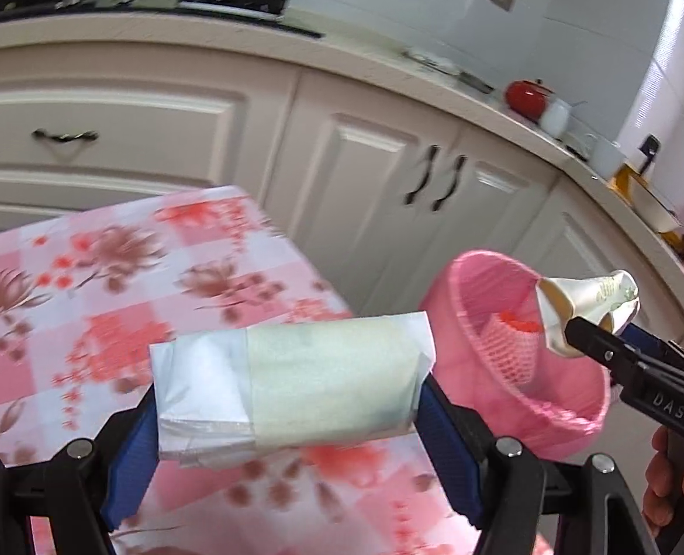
[request] Determine whether pixel 286,173 is positioned at a distance of less than 100 centimetres from the camera. Write 1 for yes and 0 for no.
[reply] 1
[request] Determine whether pixel 129,48 is positioned at a distance of less than 60 centimetres from the camera. Write 1 for yes and 0 for no.
[reply] 1
[request] Determine whether pixel 484,283 is positioned at a distance of less than 90 centimetres from the camera. Write 1 for yes and 0 for no.
[reply] 1
[request] Determine whether pixel 146,516 is positioned at a distance of less than 40 centimetres from the camera. Write 1 for yes and 0 for no.
[reply] 1
[request] Determine whether pixel 508,156 is positioned at a distance of less than 100 centimetres from the camera. Write 1 for yes and 0 for no.
[reply] 1
